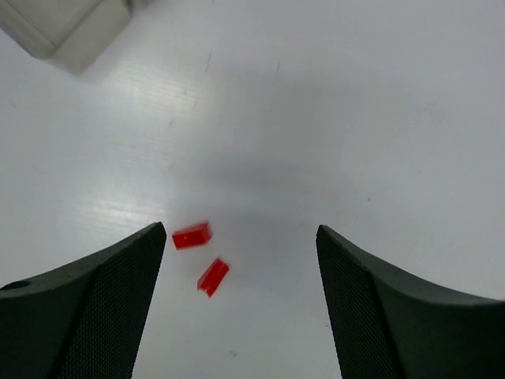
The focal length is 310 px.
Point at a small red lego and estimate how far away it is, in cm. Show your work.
Pixel: (209, 282)
Opposite edges: (202, 291), (225, 262)
Span in pixels = √((225 - 202)² + (291 - 262)²) = 37 px
Physical span ≈ 3.5 cm
Distance = focal length · physical span / span in pixels = 310 · 3.5 / 37 = 29.3 cm
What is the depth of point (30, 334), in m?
0.061
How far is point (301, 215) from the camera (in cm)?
31.8
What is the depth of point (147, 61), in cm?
27.1
